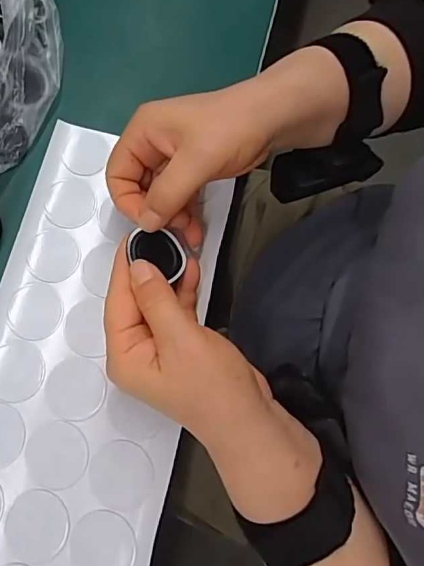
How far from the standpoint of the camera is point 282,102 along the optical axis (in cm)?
28.1

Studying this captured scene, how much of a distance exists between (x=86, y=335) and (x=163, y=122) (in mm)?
146

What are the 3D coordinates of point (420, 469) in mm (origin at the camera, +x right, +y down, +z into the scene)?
(86, 83, 255)

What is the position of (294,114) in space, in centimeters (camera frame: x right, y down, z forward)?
(4.1, -9.9, 28.9)

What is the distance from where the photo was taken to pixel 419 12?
0.31 metres

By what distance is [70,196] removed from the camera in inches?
13.00

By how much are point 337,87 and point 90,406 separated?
24.2 centimetres

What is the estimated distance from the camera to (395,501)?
266mm

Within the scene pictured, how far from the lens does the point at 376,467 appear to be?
28.0 cm

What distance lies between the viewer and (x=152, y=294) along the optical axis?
10.11 inches

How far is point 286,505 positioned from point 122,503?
0.327 feet

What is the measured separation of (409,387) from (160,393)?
0.392 feet

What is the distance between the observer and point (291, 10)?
4.486 feet

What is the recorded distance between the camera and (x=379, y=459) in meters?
0.28

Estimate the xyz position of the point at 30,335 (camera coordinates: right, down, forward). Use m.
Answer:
(-0.125, 0.035, 0.303)

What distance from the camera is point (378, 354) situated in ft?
0.95
